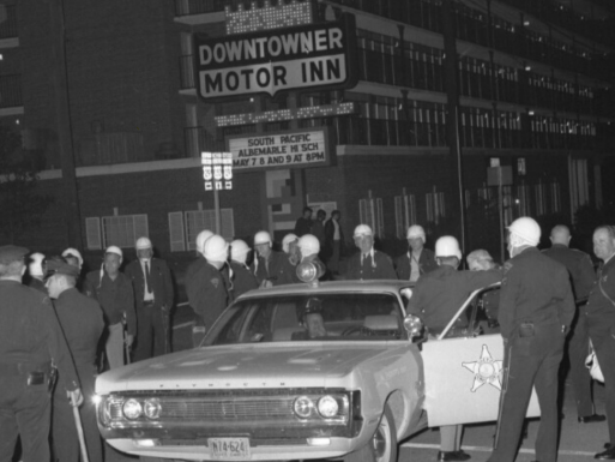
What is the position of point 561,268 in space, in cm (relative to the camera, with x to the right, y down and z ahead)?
(189, 28, 870)

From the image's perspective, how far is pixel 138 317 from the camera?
1363cm

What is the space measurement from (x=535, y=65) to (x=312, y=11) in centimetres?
3379

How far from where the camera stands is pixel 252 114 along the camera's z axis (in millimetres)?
34729

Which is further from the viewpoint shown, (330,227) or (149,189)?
(149,189)

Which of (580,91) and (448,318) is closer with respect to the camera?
(448,318)

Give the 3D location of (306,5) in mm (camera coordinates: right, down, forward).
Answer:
(-37, -6294, 32210)

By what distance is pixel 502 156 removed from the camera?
191 ft

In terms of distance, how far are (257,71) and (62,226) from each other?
12.4 m

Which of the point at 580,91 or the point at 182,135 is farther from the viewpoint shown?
the point at 580,91

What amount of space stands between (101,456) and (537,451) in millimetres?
3355

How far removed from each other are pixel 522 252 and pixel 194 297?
467cm

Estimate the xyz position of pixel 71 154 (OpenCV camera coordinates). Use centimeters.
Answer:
(-468, -152, 2258)

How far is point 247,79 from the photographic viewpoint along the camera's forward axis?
104ft

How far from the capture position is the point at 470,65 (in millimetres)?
56298

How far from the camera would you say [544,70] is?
224ft

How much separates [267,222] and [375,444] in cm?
2942

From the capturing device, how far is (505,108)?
6038cm

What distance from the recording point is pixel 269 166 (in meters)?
34.5

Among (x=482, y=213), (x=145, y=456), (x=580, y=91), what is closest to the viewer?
(x=145, y=456)

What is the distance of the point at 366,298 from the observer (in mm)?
9457

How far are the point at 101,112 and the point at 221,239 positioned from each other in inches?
1124

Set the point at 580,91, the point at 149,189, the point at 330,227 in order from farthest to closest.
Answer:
the point at 580,91
the point at 149,189
the point at 330,227
